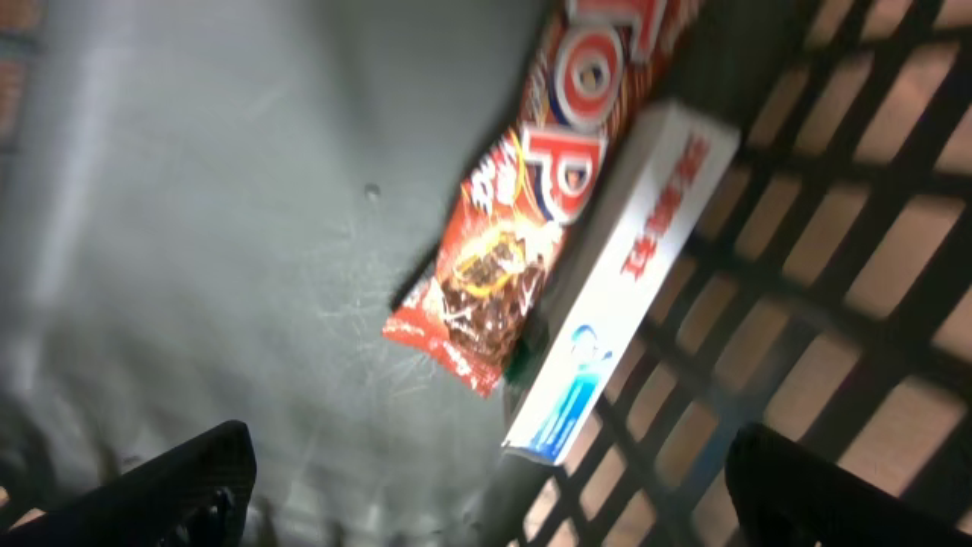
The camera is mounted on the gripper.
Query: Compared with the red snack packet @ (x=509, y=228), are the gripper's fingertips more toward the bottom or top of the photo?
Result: The gripper's fingertips are closer to the bottom edge than the red snack packet @ (x=509, y=228).
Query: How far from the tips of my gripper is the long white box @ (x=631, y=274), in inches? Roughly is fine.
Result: Approximately 3 inches.
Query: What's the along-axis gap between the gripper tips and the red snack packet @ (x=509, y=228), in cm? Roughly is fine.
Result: That'd be 10 centimetres.
